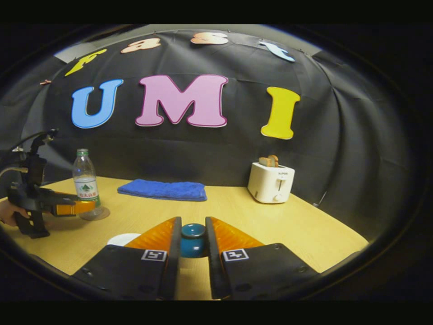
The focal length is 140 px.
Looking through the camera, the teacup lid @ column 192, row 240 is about 10 centimeters away.
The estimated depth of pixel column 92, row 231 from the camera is 16 centimeters.
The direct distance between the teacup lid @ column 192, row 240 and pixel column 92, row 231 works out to 28 centimeters.
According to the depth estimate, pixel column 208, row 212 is 39 centimeters from the camera.
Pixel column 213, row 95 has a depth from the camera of 50 centimeters.
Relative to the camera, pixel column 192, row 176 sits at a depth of 61 centimeters.
